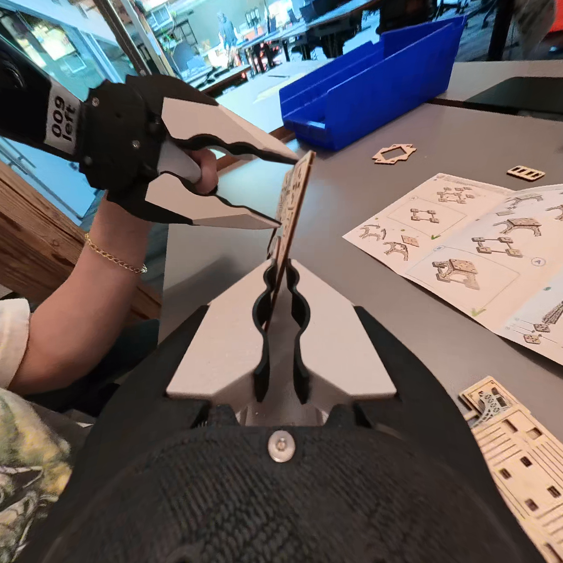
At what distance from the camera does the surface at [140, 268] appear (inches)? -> Roughly 11.1 inches from the viewpoint.
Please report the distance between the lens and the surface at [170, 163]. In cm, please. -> 19.2 centimetres, roughly.
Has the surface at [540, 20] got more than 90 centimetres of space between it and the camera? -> yes
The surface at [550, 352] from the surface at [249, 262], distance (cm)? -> About 29.1 centimetres, straight-line.
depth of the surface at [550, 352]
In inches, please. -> Maybe 5.9 inches.
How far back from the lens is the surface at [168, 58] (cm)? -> I'd estimate 468.8 centimetres.
